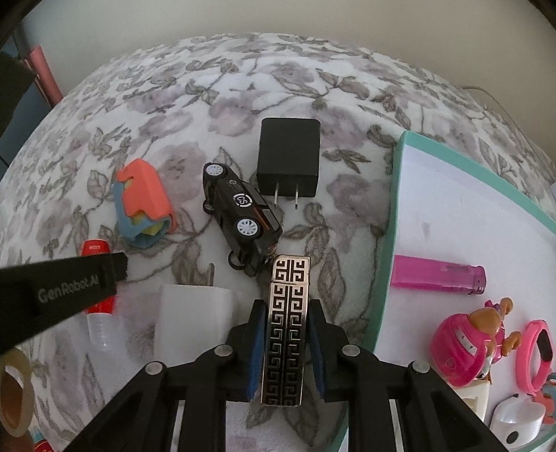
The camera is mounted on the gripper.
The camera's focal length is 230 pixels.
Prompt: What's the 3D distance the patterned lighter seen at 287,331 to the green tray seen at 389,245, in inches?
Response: roughly 2.8 inches

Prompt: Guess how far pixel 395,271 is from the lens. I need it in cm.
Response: 11.8 centimetres, roughly.

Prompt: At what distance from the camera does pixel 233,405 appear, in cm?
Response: I'd say 9.8 centimetres.

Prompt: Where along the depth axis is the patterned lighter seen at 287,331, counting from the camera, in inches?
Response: I'd say 4.1 inches.

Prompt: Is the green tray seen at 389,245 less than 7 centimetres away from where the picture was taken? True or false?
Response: False.

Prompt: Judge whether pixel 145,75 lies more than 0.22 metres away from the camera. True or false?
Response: True.

